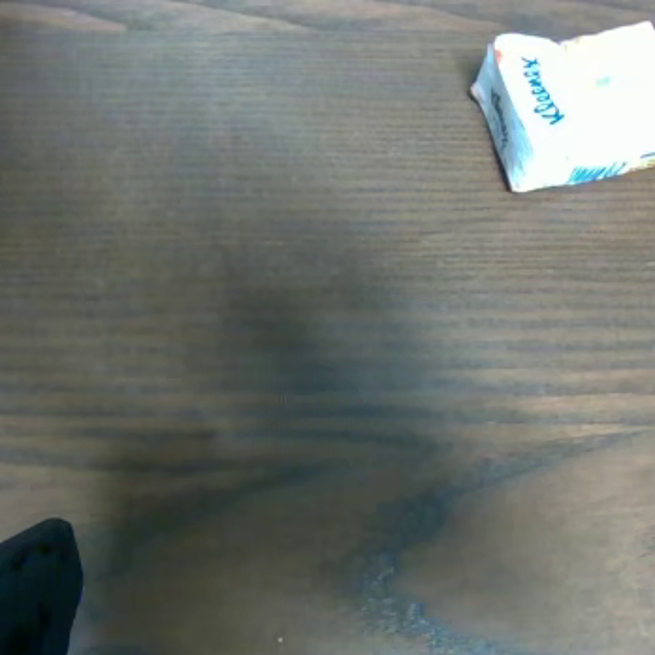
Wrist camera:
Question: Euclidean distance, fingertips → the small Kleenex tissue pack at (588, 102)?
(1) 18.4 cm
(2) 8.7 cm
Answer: (1) 18.4 cm

